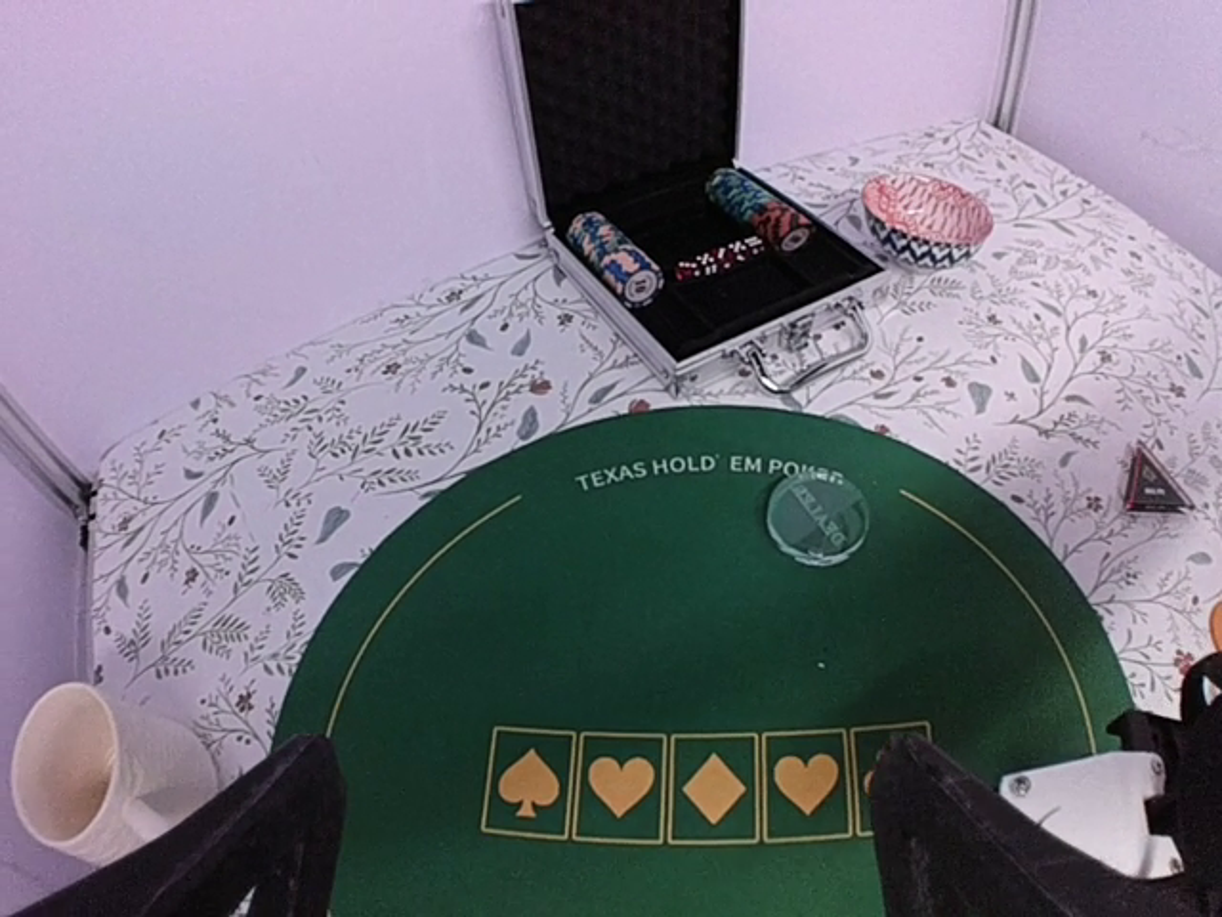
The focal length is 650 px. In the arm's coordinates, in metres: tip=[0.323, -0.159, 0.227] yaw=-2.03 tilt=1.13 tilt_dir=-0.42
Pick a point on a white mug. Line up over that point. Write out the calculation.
White mug: pixel (134, 797)
Spot straight below the gripper: (650, 857)
Gap right in the picture: about -0.242 m
Gap up in the picture: about -0.006 m (measured in the arm's xy plane; from this camera angle, the point appears above the landing spot)
Picture right, in the arm's axes = (cos(yaw), sin(yaw)) = (cos(-2.03), sin(-2.03)) = (-0.443, -0.896)
Picture up, in the arm's axes = (-sin(yaw), cos(yaw)) = (0.896, -0.443)
Move = gap right * picture right + gap up * picture up = -0.242 * (-0.443, -0.896) + (-0.006) * (0.896, -0.443) = (0.102, 0.219) m
Target = tip + move = (0.323, -0.159) + (0.102, 0.219) = (0.425, 0.060) m
Length of the move = sqrt(0.102^2 + 0.219^2) = 0.242 m
Already lined up (within 0.02 m)? 0.242 >= 0.02, so no
